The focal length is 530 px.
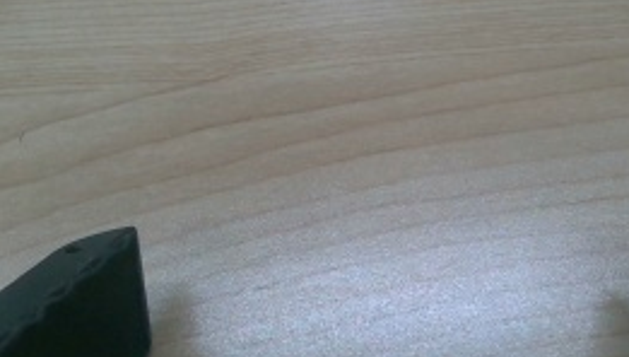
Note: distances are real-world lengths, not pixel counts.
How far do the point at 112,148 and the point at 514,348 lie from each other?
0.295 feet

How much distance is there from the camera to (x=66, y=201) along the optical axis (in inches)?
4.30

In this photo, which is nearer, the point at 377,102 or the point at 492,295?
the point at 492,295

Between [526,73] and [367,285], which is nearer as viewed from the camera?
[367,285]

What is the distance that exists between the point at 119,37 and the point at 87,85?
0.01 meters

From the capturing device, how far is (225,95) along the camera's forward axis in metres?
0.12

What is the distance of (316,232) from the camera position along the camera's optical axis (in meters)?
0.10

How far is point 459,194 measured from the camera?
0.10m

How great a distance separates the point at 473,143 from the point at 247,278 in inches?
2.15

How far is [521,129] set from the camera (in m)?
0.11

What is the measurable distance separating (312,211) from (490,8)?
0.07 metres

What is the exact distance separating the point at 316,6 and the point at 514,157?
61mm

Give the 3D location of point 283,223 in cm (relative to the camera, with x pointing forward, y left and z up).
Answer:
(10.4, 0.6, -0.9)

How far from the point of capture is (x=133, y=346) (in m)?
0.08

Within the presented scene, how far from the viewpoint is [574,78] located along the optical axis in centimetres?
11.7

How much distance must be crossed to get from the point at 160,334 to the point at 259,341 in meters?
0.02

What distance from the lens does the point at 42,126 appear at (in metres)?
0.12

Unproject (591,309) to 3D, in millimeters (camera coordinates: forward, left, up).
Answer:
(91, -51, -24)

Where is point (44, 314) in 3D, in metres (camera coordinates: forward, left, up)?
(0.063, 0.031, -0.016)

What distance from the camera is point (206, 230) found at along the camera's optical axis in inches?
4.10
